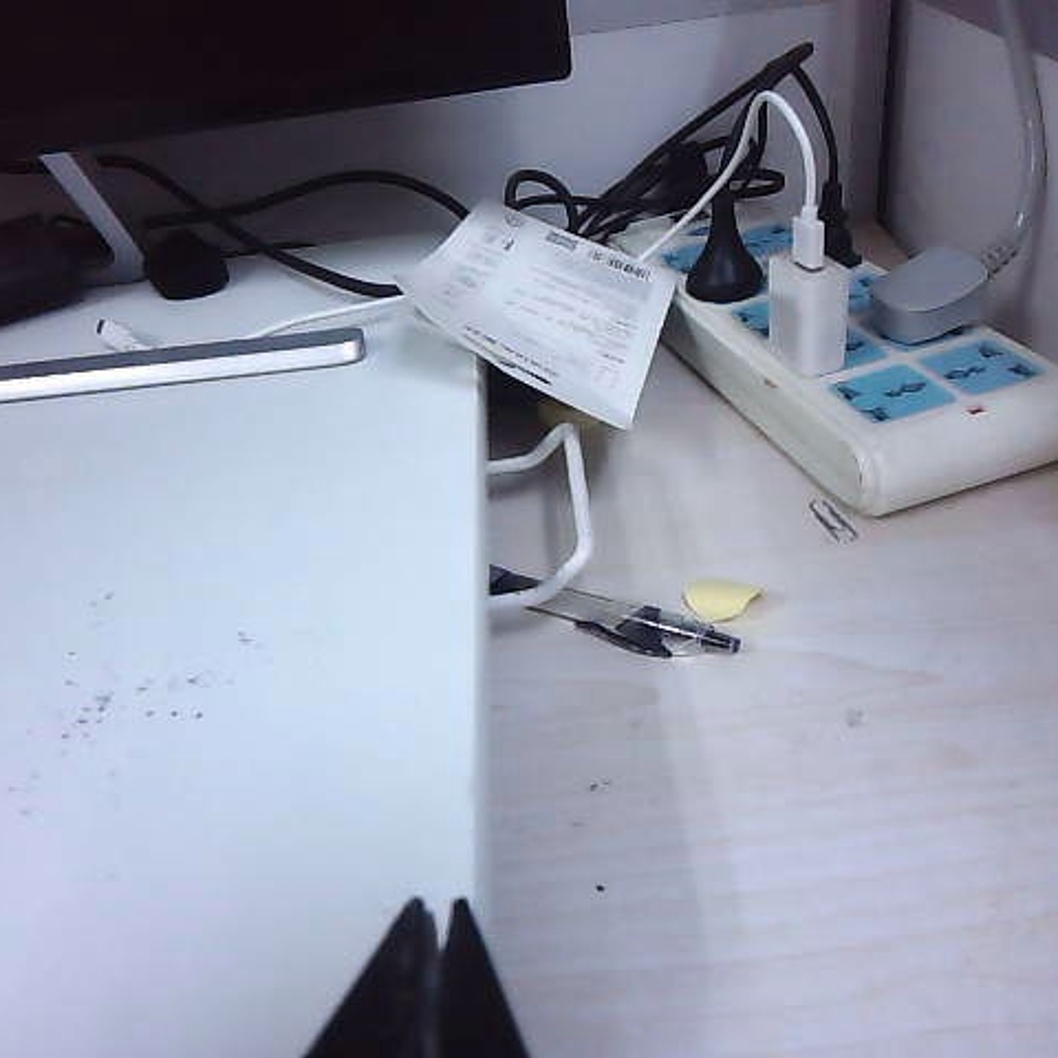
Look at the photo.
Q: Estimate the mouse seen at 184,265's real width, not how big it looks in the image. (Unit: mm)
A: Just about 37 mm.
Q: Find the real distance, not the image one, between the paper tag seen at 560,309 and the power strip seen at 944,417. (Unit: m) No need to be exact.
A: Just about 0.16 m.
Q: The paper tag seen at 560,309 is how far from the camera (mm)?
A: Roughly 434 mm from the viewpoint.
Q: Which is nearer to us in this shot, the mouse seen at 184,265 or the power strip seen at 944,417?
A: The power strip, it seems.
